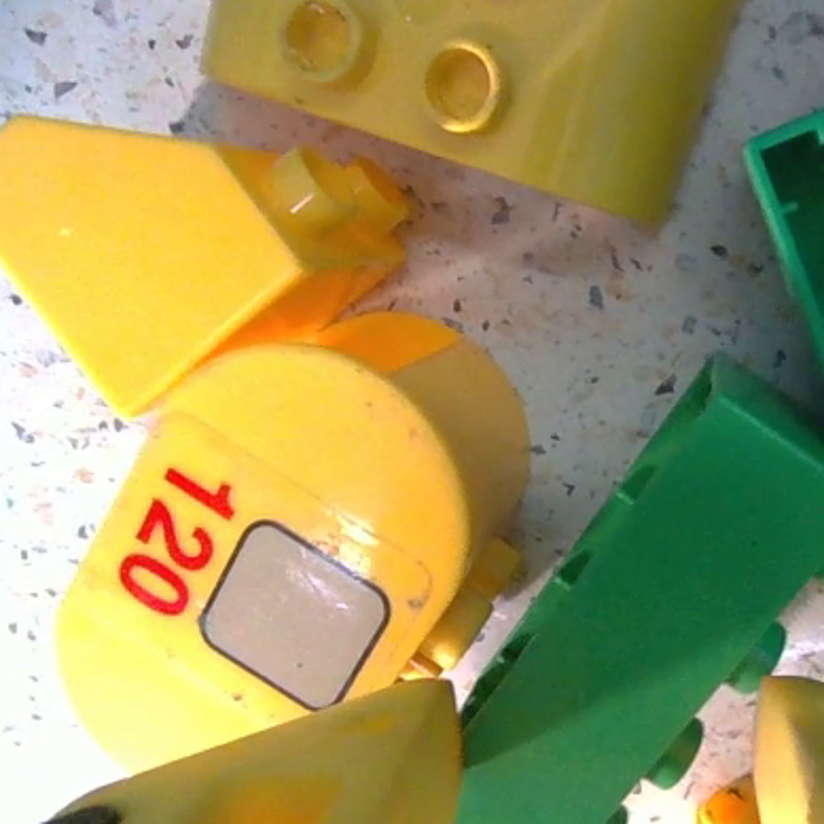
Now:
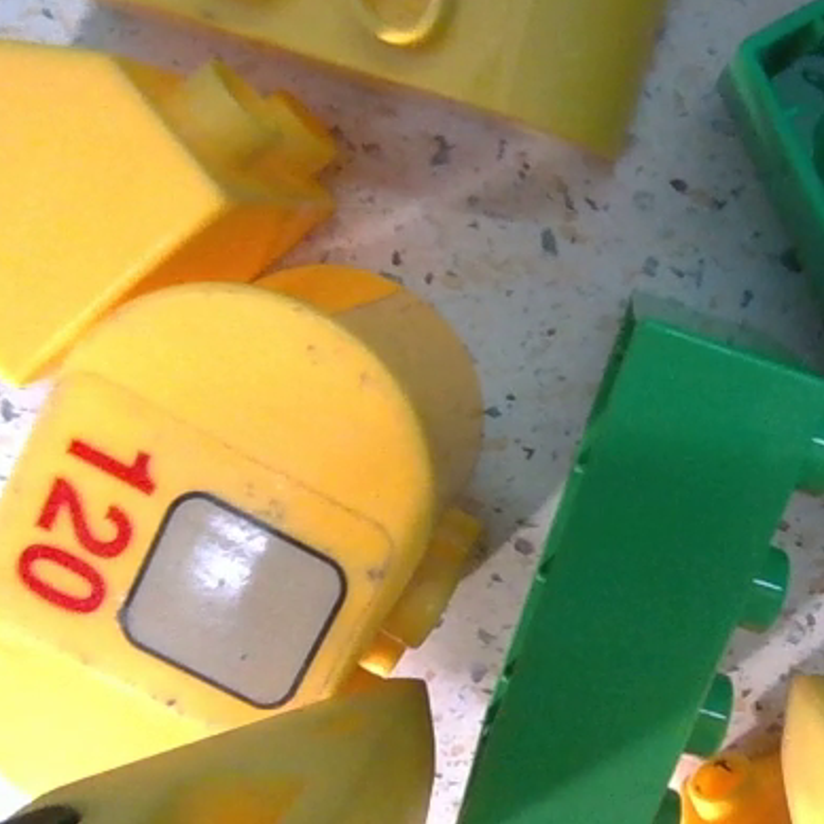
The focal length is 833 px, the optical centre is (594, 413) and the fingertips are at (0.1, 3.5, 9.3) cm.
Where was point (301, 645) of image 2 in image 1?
[349, 659]
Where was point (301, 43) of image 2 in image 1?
[377, 127]
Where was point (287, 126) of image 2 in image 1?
[363, 196]
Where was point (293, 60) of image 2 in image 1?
[371, 137]
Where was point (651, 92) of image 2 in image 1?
[697, 163]
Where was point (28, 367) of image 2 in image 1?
[136, 404]
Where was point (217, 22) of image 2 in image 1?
[306, 107]
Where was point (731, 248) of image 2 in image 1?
[767, 311]
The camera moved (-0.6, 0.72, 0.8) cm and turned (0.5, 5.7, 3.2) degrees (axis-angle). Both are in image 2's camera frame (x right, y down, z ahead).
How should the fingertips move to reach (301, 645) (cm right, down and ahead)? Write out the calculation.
Match in image 1: (349, 659)
Lens distortion: small
Without the rotation = (349, 659) rotated by (-0.5, -5.7, -3.2) degrees = (270, 692)
Shift in y = 692 − 645 = 47 px
Pixels from centre = 692 − 413 = 279 px
Depth = (focal length × move down − pixels from centre × move ahead) ÷ shift = (833 × 0.72 − 279 × 0.8) ÷ 47 = (599.76 − 223.2) ÷ 47 = 376.56 ÷ 47 = 8.0 cm
Right of the camera = (x − centre x) × depth ÷ focal length = (301 − 594) × 8.0 ÷ 833 = -2.8 cm
Down from the camera = (y − centre y) × depth ÷ focal length = (645 − 413) × 8.0 ÷ 833 = 2.2 cm
Offset = (right, down, depth) − fingertips = (-2.8, 2.2, 8.0) − (0.1, 3.5, 9.3) = (-2.9, -1.3, -1.3) cm
Is that point where the fingertips would close? maybe
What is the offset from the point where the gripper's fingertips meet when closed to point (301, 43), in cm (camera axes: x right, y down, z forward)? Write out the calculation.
Match in image 1: (377, 127)
Lens distortion: small
Without the rotation = (377, 127) rotated by (-0.5, -5.7, -3.2) degrees = (271, 141)
Shift in y = 141 − 43 = 98 px
Pixels from centre = 141 − 413 = -272 px
Depth = (focal length × move down − pixels from centre × move ahead) ÷ shift = (833 × 0.72 − (-272) × 0.8) ÷ 98 = (599.76 − (-217.6)) ÷ 98 = 817.36 ÷ 98 = 8.3 cm
Right of the camera = (x − centre x) × depth ÷ focal length = (301 − 594) × 8.3 ÷ 833 = -2.9 cm
Down from the camera = (y − centre y) × depth ÷ focal length = (43 − 413) × 8.3 ÷ 833 = -3.7 cm
Offset = (right, down, depth) − fingertips = (-2.9, -3.7, 8.3) − (0.1, 3.5, 9.3) = (-3.0, -7.2, -1.0) cm
Is that point where the fingertips would close? no
